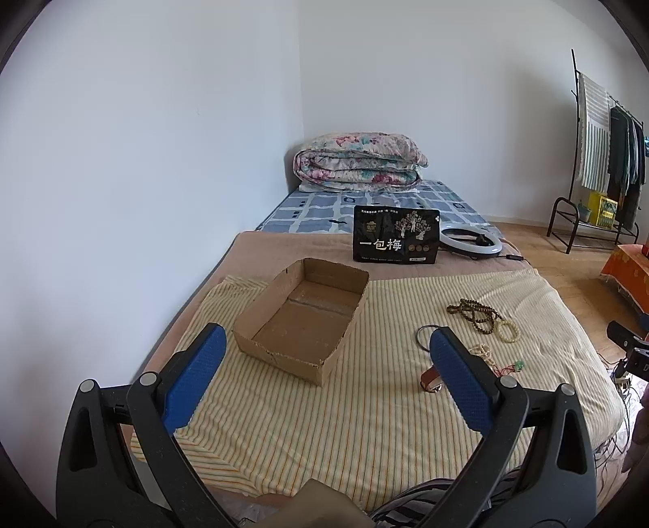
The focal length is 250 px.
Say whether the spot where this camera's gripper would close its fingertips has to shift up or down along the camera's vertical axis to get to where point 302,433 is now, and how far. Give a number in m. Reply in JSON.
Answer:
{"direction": "down", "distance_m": 0.210}

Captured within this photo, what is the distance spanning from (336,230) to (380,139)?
0.690m

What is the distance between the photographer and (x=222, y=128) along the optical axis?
0.642 m

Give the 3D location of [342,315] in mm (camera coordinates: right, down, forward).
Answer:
(33, 117, 486)

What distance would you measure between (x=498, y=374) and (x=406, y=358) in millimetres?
177

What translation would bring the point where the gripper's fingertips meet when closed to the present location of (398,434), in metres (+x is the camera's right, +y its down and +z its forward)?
(0.101, 0.211, 0.140)

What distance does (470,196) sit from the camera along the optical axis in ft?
5.695

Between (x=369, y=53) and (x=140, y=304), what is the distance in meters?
1.902

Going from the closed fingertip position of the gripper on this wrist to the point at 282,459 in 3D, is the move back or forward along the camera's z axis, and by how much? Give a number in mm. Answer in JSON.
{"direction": "forward", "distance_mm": 114}

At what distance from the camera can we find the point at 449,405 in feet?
0.967

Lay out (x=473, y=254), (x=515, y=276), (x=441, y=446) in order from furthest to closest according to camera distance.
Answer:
(x=473, y=254), (x=515, y=276), (x=441, y=446)

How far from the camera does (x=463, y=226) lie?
84.5 cm

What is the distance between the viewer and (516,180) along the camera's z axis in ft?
5.194

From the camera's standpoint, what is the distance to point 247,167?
85.4cm

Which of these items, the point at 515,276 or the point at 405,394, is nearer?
the point at 405,394

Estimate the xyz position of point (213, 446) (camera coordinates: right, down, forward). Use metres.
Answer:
(-0.157, 0.266, 0.247)

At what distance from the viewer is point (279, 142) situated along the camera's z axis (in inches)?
46.38

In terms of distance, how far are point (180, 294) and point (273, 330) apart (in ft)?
0.858

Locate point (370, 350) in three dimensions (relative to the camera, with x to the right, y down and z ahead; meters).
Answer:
(0.079, 0.164, 0.411)

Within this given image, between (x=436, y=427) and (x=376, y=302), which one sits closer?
(x=436, y=427)

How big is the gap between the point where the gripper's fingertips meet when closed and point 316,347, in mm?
311

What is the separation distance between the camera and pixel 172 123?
42.5 cm

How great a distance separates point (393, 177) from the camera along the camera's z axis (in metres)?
1.314

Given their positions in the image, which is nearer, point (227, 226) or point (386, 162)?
point (227, 226)

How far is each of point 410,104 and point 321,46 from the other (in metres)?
0.776

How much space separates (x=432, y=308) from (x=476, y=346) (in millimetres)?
132

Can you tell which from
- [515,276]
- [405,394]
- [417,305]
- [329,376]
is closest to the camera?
[405,394]
